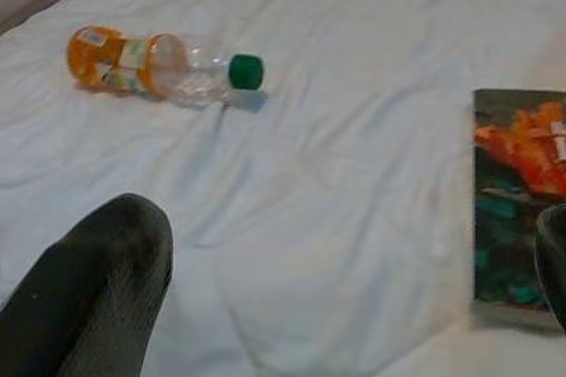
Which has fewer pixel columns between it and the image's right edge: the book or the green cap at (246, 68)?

the book

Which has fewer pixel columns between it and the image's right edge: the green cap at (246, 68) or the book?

the book

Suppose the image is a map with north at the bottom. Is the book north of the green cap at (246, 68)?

yes

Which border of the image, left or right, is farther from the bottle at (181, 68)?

right

